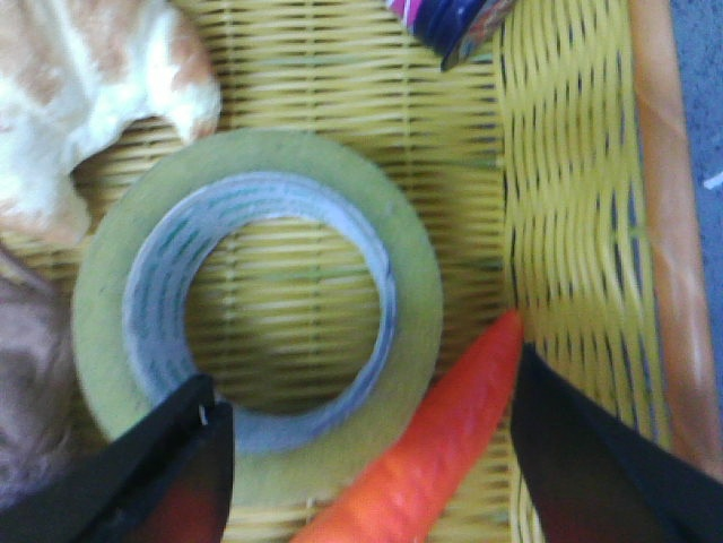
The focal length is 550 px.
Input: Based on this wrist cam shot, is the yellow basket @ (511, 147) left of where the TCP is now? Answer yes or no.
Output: no
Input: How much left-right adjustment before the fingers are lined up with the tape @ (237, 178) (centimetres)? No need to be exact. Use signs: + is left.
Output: 4
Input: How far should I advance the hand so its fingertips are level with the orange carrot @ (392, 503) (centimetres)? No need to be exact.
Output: 4
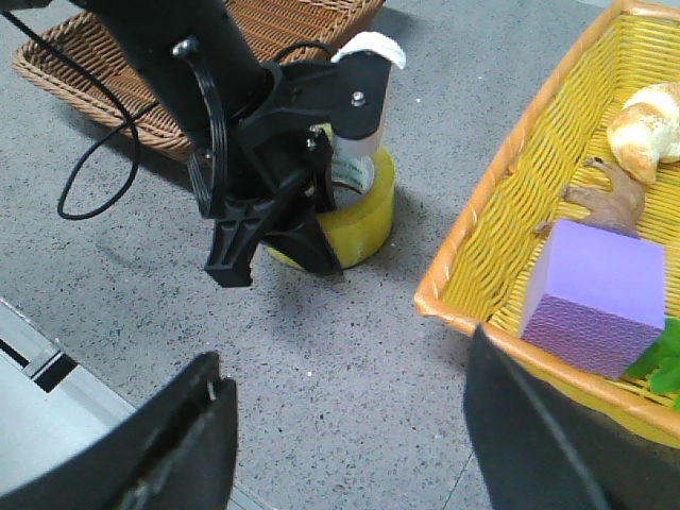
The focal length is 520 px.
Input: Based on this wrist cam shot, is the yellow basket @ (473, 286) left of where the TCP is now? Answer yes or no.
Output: no
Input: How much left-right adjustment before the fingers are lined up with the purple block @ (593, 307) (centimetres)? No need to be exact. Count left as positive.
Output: -13
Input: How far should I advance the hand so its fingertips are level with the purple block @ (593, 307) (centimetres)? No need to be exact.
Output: 15
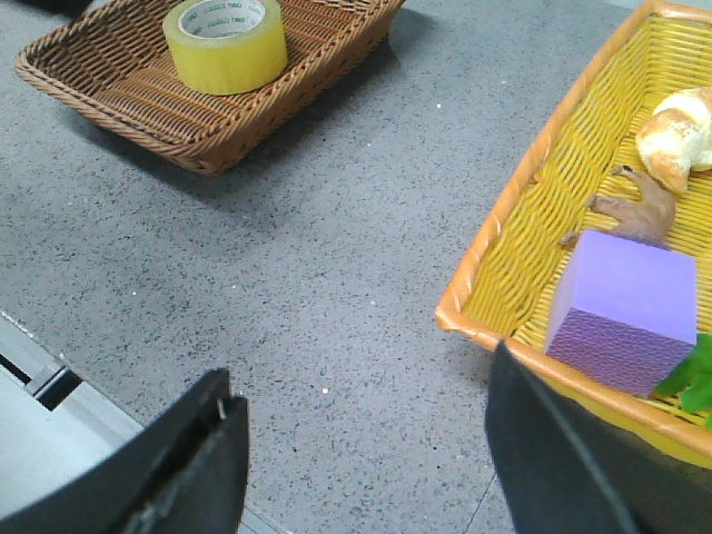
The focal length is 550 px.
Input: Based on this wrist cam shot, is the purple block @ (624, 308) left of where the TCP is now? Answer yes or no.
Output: no
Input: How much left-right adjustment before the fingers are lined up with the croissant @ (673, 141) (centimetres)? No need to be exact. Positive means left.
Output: -23
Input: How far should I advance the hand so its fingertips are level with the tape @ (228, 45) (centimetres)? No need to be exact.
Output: 42
